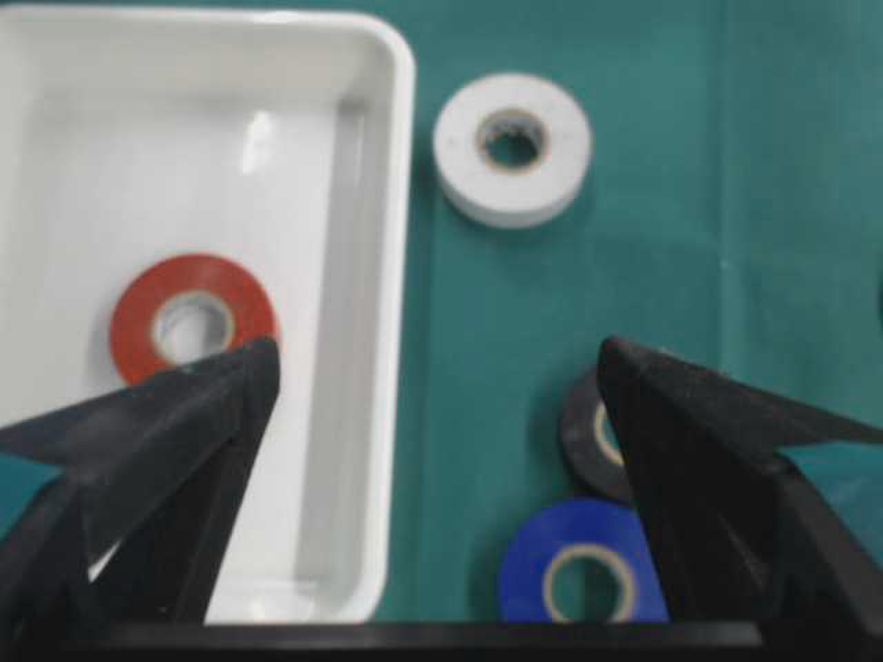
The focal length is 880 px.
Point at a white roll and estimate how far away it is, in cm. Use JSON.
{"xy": [498, 193], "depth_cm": 42.1}
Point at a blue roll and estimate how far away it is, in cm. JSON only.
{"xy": [602, 531], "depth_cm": 36.9}
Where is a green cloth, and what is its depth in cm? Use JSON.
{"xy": [845, 469], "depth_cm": 9.6}
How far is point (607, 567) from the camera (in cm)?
37.6
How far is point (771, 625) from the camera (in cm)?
10.0
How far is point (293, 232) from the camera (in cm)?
43.4
